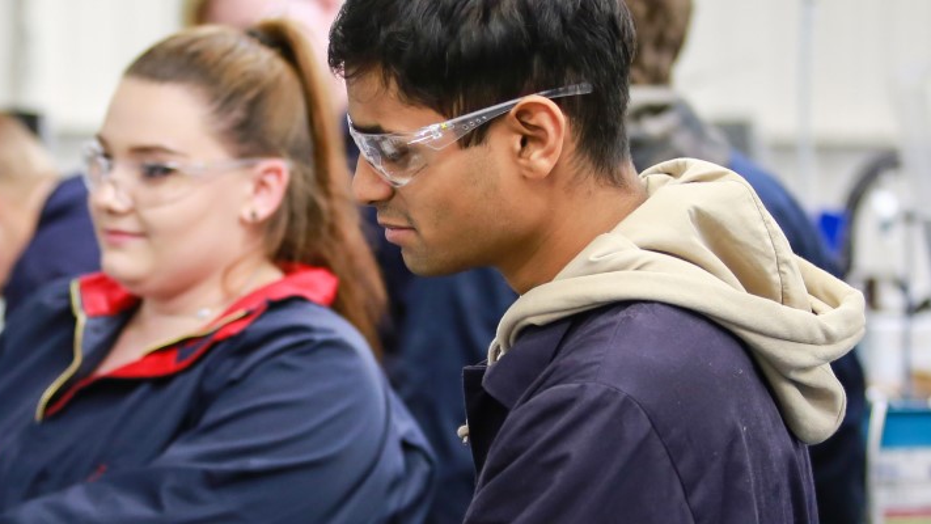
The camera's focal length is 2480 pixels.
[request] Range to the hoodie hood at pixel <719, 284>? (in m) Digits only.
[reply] 2.07
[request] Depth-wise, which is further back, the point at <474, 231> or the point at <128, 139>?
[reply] point at <128, 139>
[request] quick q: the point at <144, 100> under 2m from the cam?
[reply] nope
